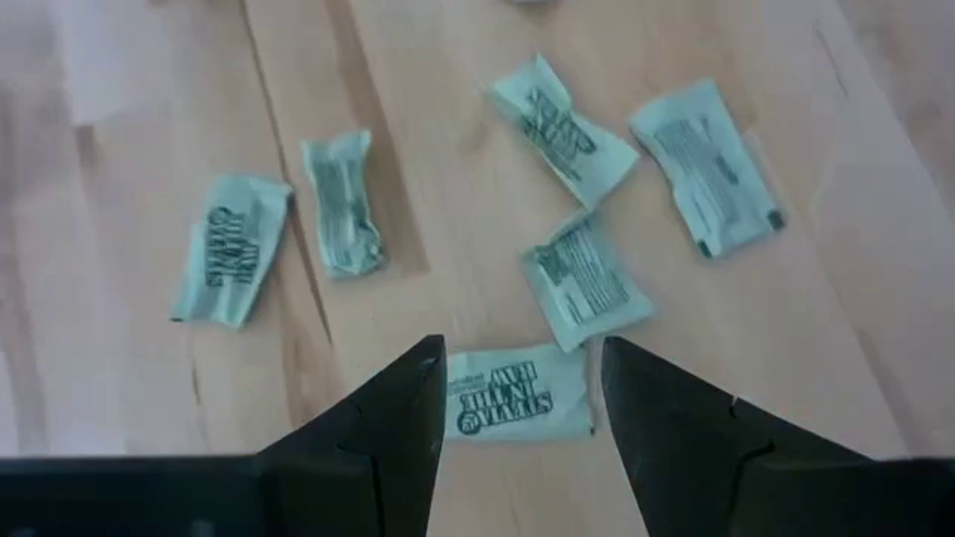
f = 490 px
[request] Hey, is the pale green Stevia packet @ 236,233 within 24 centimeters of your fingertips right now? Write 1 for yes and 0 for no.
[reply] 1
